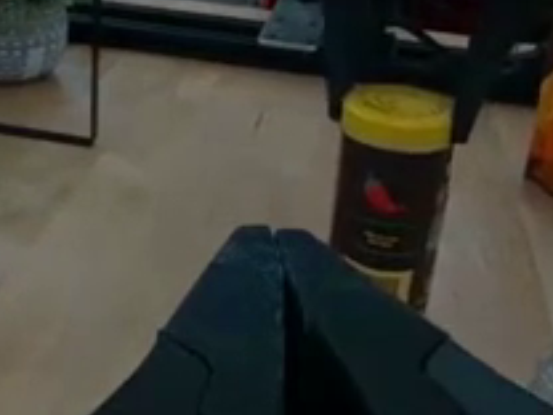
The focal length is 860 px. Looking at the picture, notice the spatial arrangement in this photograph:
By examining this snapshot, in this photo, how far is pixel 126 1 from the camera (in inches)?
31.24

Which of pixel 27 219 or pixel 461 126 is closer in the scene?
pixel 461 126

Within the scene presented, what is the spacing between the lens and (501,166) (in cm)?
60.2

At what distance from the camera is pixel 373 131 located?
345 millimetres

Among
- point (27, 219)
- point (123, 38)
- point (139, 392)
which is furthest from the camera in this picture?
point (123, 38)

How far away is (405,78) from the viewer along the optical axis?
37.7cm

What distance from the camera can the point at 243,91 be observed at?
67.5 cm

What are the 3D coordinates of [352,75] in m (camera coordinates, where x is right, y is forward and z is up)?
(0.033, 0.379, 0.058)

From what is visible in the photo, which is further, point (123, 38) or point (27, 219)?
point (123, 38)

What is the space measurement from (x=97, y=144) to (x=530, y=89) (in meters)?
0.358

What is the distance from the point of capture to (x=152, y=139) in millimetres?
575

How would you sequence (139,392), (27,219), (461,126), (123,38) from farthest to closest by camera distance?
(123,38) > (27,219) > (461,126) > (139,392)

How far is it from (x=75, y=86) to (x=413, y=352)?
1.947 feet

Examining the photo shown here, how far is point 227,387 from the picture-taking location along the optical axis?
6.7 centimetres

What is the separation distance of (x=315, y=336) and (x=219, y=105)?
568 millimetres

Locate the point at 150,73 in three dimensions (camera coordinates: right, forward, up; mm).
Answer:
(-104, 690, 110)

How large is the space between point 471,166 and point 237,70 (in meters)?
0.222

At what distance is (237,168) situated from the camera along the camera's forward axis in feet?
1.810

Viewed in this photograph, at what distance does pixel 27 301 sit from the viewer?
15.81 inches

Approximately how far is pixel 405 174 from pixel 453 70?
0.055 m

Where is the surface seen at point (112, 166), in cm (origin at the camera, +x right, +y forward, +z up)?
(-10.3, 53.5, 2.6)

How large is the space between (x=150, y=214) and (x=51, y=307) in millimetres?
102
